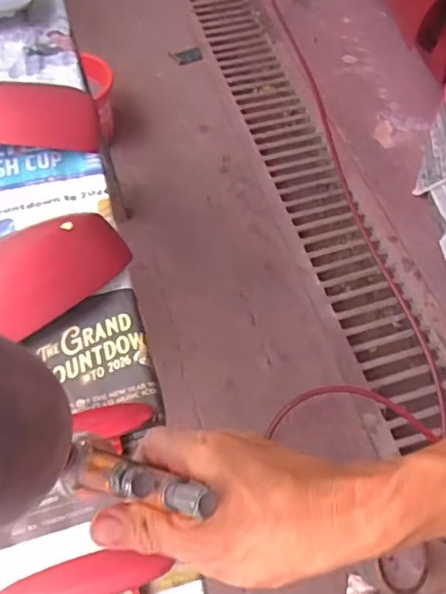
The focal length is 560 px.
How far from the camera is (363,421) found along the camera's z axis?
1.325 m

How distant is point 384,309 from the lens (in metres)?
1.512

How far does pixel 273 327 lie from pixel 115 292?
0.836m

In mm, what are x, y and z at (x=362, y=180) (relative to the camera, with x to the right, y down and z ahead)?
(440, -368, 1728)

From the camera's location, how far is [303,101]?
194.4 centimetres

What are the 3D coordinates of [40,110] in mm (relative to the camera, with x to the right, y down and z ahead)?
(-254, -260, 769)

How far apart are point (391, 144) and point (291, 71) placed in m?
0.511

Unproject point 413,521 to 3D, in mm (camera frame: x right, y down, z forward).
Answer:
(95, 111, 285)

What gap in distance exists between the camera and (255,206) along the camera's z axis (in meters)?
1.654

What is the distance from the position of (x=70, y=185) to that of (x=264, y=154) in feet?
3.831

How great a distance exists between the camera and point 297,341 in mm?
1448

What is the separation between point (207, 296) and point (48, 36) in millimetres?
777

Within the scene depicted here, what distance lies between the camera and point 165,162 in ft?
5.599

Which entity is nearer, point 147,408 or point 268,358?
point 147,408

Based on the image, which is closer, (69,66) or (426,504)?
(426,504)

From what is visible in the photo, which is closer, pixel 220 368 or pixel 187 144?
pixel 220 368

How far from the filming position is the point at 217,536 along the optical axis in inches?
11.78

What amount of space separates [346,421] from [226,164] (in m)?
0.871

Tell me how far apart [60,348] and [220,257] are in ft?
3.171

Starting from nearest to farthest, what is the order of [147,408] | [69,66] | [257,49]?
[147,408], [69,66], [257,49]

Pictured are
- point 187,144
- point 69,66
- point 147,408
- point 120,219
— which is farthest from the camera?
point 187,144

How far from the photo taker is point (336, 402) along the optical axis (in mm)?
1335

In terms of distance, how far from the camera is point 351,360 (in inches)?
56.20
